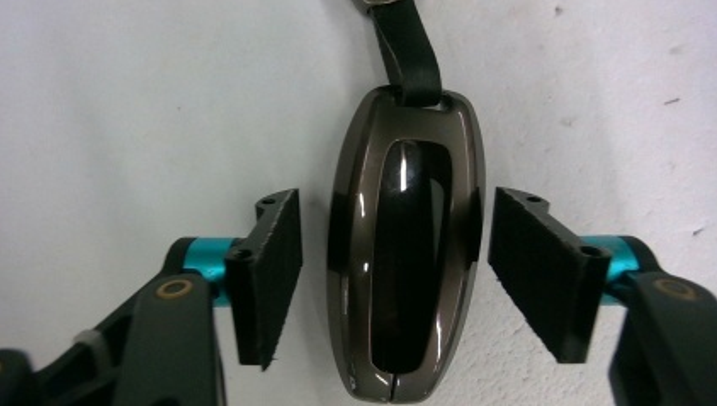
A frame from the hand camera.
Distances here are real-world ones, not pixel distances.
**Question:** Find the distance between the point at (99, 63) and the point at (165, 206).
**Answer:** 45 mm

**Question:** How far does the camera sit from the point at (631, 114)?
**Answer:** 113 mm

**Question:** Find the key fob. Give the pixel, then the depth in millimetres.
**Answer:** (403, 245), 98 mm

